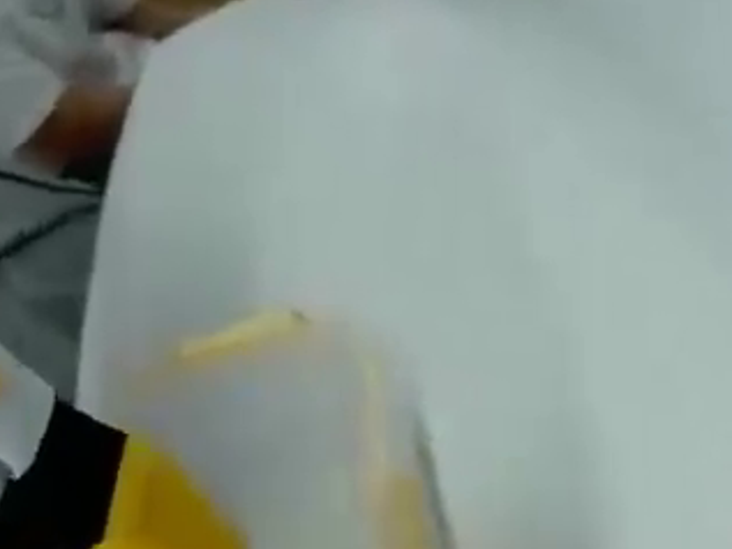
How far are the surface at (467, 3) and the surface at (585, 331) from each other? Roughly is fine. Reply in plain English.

As the crow flies, the surface at (467, 3) to the surface at (585, 331) is 12 inches.

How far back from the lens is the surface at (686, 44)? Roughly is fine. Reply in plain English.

The surface at (686, 44) lies at roughly 11 inches from the camera.

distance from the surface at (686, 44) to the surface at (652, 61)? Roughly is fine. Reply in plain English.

The real-world distance between the surface at (686, 44) and the surface at (652, 61) is approximately 2 inches.

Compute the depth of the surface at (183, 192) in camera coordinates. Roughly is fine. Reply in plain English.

The z-distance from the camera to the surface at (183, 192) is 13 inches.

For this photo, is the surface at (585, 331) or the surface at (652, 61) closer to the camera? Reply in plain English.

Of the surface at (585, 331) and the surface at (652, 61), the one in front from the camera's view is the surface at (585, 331).

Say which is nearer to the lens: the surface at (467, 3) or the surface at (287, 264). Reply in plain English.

Weighing the surface at (467, 3) against the surface at (287, 264) for camera distance, the nearer is the surface at (287, 264).

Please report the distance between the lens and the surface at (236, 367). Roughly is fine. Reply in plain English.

The distance from the camera to the surface at (236, 367) is 10 inches.

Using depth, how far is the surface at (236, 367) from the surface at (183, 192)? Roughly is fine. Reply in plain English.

A string stretched from the surface at (236, 367) to the surface at (183, 192) would measure 6 inches.

